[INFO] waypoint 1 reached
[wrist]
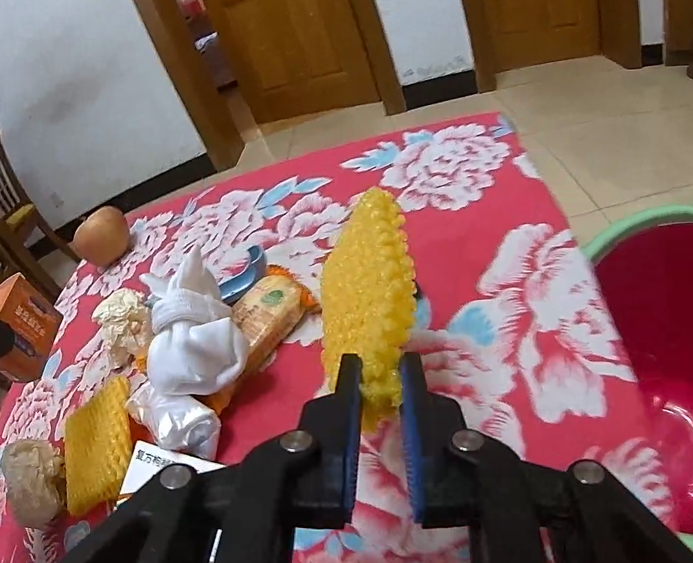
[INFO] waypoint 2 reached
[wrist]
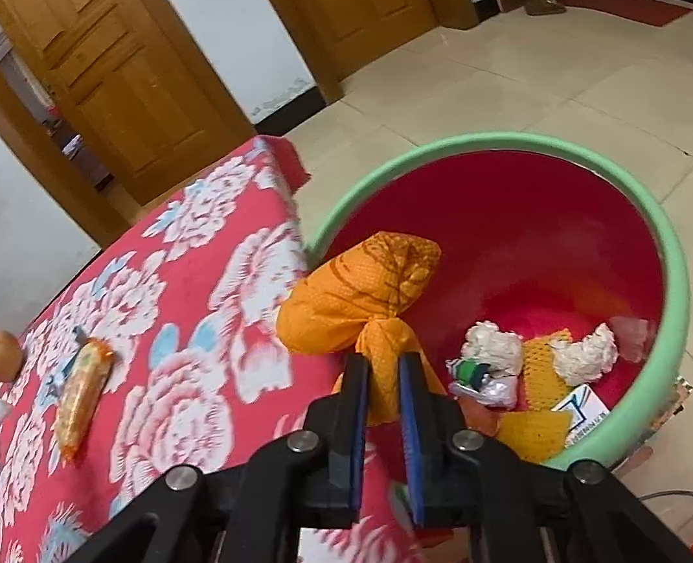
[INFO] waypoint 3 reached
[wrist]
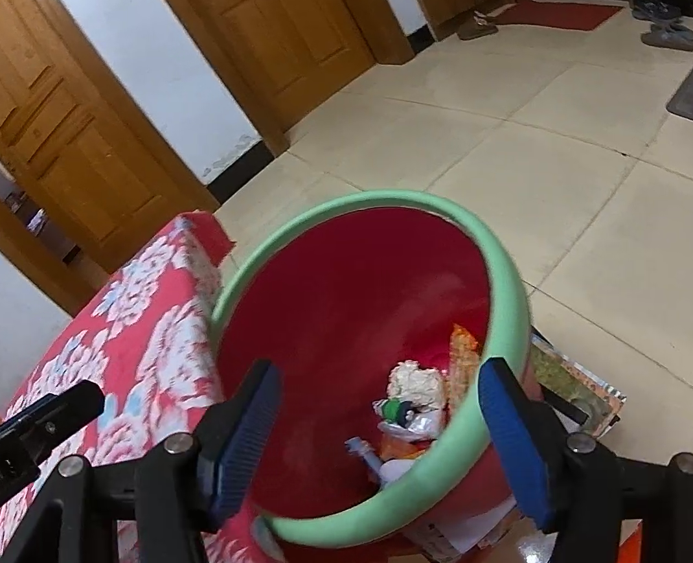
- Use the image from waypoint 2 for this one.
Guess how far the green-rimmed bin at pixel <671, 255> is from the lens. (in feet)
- 0.5 feet
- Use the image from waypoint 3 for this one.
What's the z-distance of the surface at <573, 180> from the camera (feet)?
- 2.9 feet
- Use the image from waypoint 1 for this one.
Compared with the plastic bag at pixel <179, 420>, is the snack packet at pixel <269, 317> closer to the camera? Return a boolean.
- False
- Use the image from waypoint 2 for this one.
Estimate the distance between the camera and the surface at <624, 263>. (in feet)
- 0.7 feet
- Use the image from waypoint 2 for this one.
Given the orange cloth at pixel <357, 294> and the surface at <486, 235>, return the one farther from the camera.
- The surface at <486, 235>
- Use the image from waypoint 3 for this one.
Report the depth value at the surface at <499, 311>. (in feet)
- 0.6 feet
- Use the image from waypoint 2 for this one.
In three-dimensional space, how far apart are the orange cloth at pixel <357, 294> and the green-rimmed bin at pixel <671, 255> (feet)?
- 0.5 feet
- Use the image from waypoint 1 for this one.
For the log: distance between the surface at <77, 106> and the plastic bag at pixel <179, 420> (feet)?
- 6.9 feet
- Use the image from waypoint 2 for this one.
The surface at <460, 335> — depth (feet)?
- 1.4 feet
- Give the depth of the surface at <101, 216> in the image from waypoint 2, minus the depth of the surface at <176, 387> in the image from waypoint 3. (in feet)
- 4.9 feet
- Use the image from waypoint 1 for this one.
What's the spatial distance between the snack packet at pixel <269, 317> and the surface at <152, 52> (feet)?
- 5.9 feet
